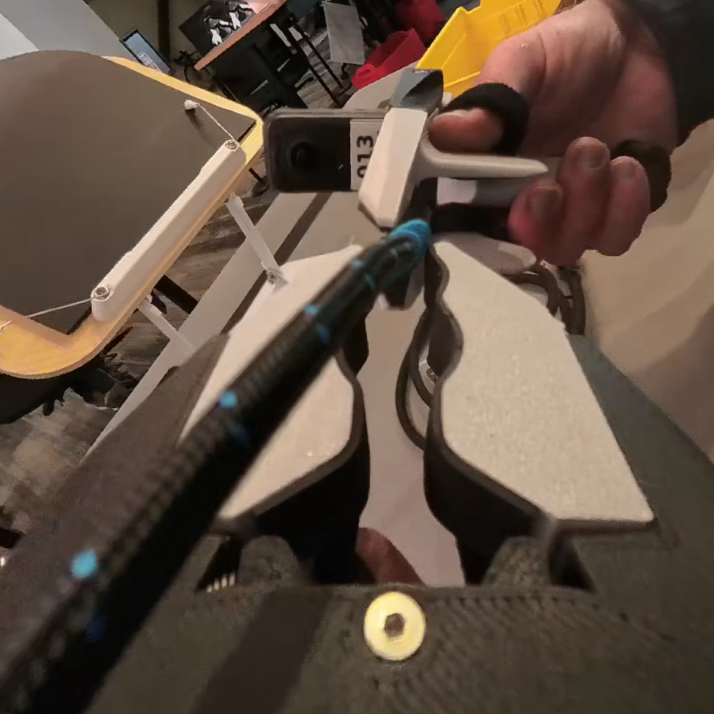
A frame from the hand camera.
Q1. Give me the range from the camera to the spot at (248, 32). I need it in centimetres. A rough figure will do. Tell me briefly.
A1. The camera is separated from the spot at (248, 32) by 221 cm.

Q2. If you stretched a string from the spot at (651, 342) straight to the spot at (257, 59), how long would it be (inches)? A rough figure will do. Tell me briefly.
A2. The distance of the spot at (651, 342) from the spot at (257, 59) is about 108 in.

